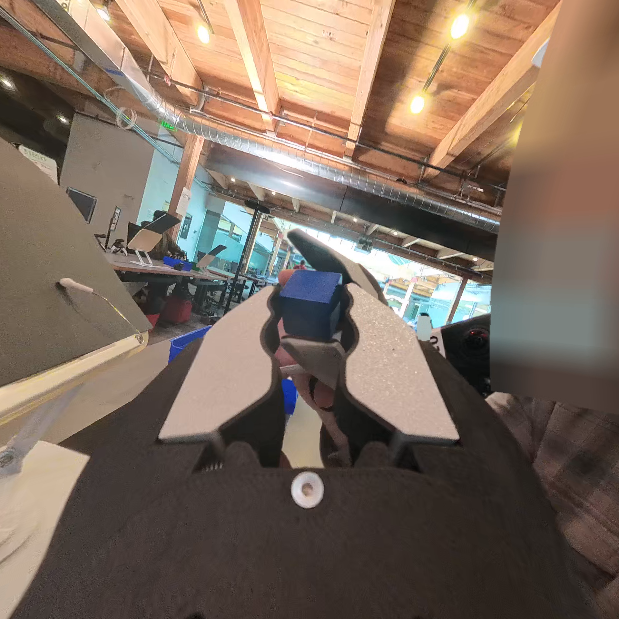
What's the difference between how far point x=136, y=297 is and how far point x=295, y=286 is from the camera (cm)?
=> ~332 centimeters
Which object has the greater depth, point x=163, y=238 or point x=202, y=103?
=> point x=202, y=103
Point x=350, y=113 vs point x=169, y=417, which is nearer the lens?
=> point x=169, y=417
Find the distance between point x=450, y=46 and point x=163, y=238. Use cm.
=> ~345 centimeters
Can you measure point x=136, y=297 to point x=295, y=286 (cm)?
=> ~403 centimeters
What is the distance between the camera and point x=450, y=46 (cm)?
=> ~234 centimeters
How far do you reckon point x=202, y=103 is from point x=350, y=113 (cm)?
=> ~229 centimeters
